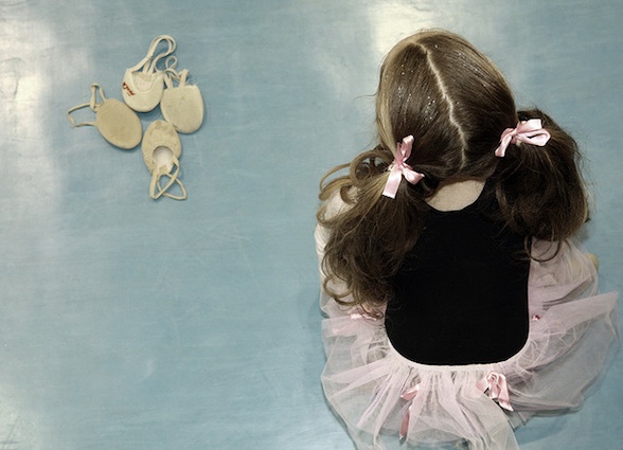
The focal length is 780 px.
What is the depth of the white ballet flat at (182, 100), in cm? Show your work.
Opposite edges: (176, 59), (176, 131)
Physical span parallel to the image plane ≈ 12.4 cm
Apparent span = 131 - 59 = 72 px
Distance = focal length × physical span / apparent span = 780 × 12.4 / 72 = 134.3 cm
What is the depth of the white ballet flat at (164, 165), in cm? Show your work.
Opposite edges: (159, 119), (167, 198)
Physical span parallel to the image plane ≈ 13.4 cm
Apparent span = √((167 - 159)² + (198 - 119)²) = 79 px
Distance = focal length × physical span / apparent span = 780 × 13.4 / 79 = 132.3 cm
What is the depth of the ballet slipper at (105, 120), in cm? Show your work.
Opposite edges: (79, 104), (136, 147)
Physical span parallel to the image plane ≈ 12.2 cm
Apparent span = √((136 - 79)² + (147 - 104)²) = 71 px
Distance = focal length × physical span / apparent span = 780 × 12.2 / 71 = 134.0 cm
